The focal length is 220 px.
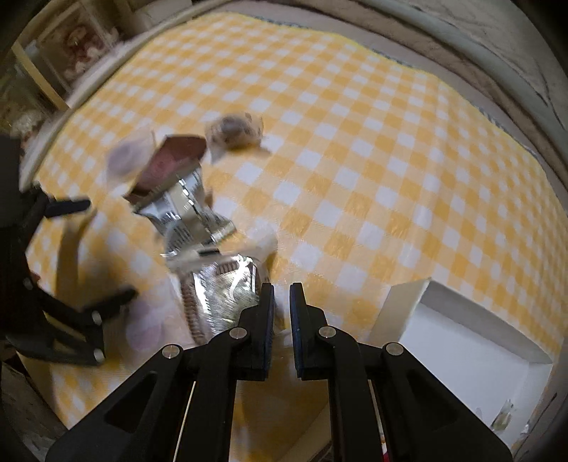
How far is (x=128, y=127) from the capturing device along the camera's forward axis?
0.202 meters

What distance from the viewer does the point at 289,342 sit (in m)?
0.145

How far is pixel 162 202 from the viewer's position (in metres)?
0.148

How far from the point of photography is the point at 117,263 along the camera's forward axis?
6.31 inches

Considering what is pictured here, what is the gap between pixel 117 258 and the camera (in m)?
0.161

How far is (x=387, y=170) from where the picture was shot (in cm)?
18.0

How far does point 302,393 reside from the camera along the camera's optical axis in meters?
0.132

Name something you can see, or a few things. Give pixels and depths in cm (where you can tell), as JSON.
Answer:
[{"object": "white open box", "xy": [462, 341]}, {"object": "ridged brown cake", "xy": [220, 295], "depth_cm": 13.0}]

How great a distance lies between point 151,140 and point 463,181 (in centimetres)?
34.3

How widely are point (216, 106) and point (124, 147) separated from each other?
0.117m

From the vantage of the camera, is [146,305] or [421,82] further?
[421,82]

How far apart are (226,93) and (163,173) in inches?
4.91

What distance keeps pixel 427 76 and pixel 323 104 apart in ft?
0.709

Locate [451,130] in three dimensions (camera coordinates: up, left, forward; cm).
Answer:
(13.2, -21.9, 18.7)

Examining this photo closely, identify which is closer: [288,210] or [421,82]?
[288,210]

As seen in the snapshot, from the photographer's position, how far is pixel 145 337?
5.62 inches

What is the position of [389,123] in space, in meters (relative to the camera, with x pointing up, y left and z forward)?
(0.121, -0.122, 0.194)
